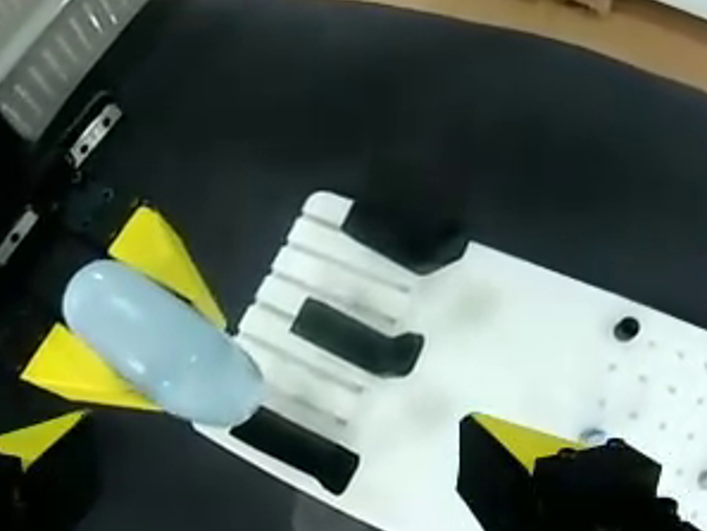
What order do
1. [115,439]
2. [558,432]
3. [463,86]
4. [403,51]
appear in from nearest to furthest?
[558,432]
[115,439]
[463,86]
[403,51]

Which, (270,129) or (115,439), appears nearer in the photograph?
(115,439)

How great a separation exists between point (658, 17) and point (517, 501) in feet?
5.83

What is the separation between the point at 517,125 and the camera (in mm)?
310

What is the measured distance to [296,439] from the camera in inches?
8.87

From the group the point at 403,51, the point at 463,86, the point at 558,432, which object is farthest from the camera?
the point at 403,51

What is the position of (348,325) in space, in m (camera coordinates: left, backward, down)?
(0.002, -0.245, 0.029)

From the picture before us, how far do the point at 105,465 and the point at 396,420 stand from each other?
174mm

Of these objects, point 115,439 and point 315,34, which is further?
point 315,34

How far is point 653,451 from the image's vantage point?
216 mm

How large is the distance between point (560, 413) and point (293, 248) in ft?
0.57

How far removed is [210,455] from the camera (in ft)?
0.84

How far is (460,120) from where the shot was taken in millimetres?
318

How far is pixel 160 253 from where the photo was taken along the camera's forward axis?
0.13 meters

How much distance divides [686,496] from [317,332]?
0.22 metres

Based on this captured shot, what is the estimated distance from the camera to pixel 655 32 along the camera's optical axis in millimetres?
1271

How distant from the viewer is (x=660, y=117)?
298 millimetres

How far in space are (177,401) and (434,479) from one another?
16.6 cm

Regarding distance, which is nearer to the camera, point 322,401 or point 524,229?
point 322,401

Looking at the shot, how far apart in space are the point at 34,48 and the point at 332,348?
35.4cm

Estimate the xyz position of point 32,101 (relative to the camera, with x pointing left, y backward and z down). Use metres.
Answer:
(0.283, -0.364, -0.146)

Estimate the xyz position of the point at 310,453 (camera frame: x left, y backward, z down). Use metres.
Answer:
(0.018, -0.220, 0.087)

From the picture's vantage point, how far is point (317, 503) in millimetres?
239
